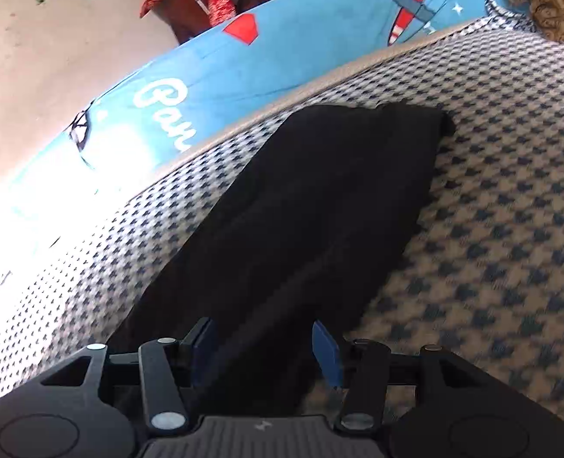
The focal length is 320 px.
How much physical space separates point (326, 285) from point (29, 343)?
459 mm

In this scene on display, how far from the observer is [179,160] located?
0.49 meters

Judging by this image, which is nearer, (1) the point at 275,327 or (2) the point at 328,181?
(1) the point at 275,327

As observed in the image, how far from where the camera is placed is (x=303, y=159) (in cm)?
30.1

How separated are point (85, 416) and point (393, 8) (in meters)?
0.65

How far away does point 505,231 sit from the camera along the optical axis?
0.608 ft

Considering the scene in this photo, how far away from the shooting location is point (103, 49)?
1117 millimetres

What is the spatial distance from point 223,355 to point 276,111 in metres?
0.38

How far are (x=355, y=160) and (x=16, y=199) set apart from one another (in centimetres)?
62.9

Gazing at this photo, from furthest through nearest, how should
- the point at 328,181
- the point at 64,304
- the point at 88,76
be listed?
the point at 88,76
the point at 64,304
the point at 328,181

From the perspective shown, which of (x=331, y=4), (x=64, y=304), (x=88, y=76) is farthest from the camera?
(x=88, y=76)

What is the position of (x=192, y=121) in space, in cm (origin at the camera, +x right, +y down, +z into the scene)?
(-14.3, -17.8, 49.1)

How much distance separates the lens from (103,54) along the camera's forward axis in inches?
44.01

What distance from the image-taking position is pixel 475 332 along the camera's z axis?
15.3cm

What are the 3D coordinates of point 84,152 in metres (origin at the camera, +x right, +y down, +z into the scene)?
(-0.343, -0.140, 0.478)

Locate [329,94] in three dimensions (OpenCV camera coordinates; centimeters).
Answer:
(7.2, -20.0, 44.6)

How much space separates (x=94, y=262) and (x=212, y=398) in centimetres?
32.5

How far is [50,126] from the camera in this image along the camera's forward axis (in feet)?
3.15

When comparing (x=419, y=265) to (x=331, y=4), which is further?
(x=331, y=4)

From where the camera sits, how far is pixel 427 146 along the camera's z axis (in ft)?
0.78

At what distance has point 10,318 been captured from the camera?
434 millimetres

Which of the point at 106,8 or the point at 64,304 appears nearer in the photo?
the point at 64,304

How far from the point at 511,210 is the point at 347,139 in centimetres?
16.0
